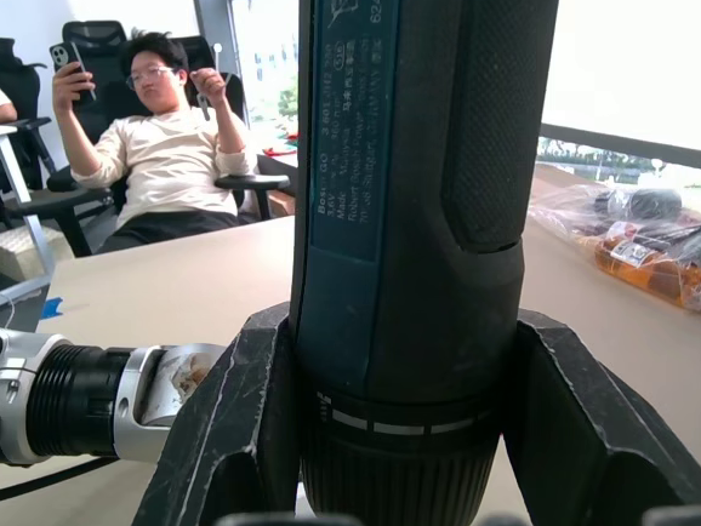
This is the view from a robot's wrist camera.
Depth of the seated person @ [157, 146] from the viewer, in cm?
Roughly 150.8cm.

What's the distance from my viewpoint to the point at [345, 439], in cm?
Roughly 7.6cm.

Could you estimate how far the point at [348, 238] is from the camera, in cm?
Roughly 6.6cm.

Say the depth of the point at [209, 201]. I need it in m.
Roughly 1.436m.

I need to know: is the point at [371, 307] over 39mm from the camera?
Yep.

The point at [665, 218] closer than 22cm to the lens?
Nope.

